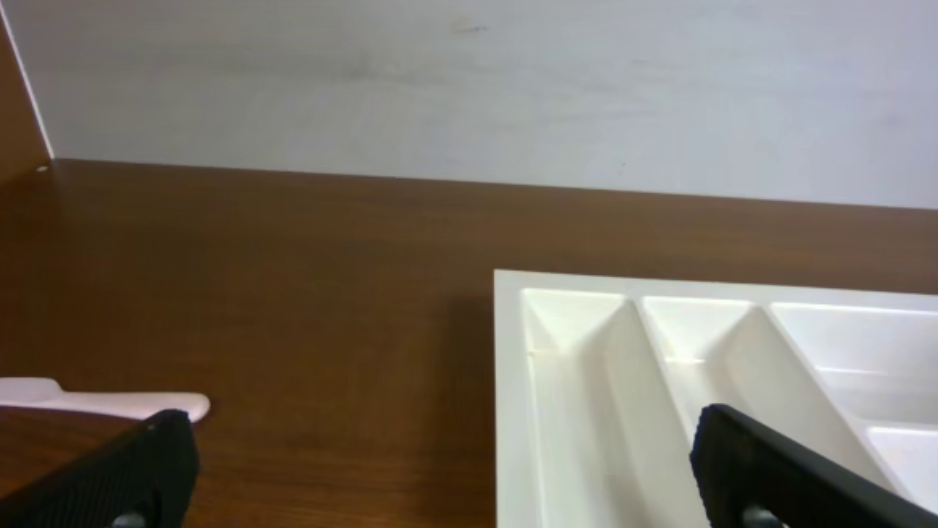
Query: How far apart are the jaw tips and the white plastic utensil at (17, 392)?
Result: Something like 353 mm.
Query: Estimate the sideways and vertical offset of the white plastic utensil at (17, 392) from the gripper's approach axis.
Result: You'd move 266 mm to the left and 148 mm down.
